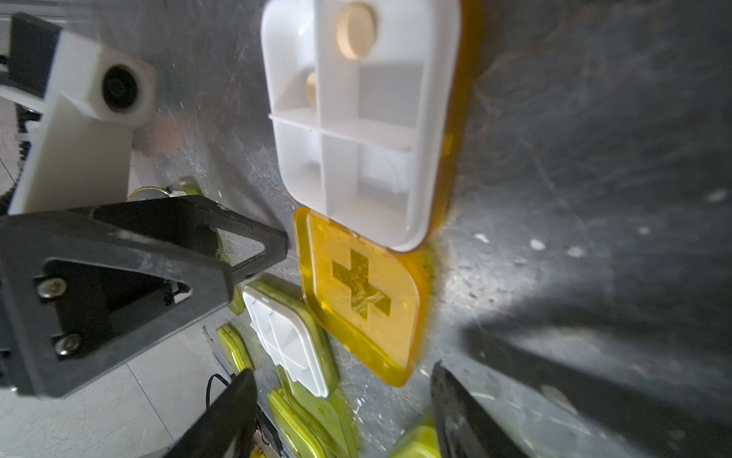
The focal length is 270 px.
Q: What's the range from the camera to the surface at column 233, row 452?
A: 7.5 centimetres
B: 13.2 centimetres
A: A
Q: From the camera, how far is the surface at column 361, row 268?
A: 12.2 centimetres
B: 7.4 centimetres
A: A
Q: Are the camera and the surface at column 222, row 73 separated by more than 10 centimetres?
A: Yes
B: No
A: A
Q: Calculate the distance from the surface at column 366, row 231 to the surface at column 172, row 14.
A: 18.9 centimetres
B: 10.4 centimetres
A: A
